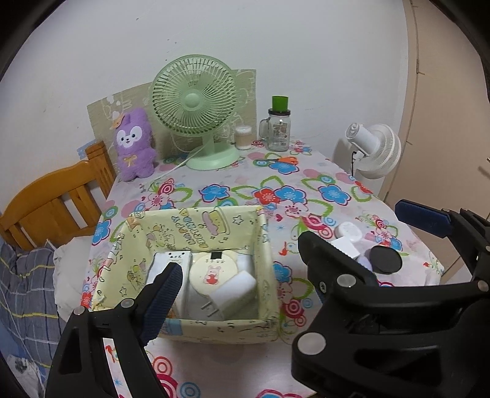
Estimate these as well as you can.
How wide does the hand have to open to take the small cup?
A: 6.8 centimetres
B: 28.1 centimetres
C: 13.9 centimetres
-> A: 6.8 centimetres
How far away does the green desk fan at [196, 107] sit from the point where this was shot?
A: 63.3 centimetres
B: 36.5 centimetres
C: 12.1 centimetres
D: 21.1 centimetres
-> B: 36.5 centimetres
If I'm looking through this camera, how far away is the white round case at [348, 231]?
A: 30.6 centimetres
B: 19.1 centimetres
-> A: 30.6 centimetres
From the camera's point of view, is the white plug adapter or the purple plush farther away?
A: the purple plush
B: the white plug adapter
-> A: the purple plush
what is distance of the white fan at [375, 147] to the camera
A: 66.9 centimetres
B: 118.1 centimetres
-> A: 66.9 centimetres
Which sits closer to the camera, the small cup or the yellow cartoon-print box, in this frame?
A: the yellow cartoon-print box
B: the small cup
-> A: the yellow cartoon-print box
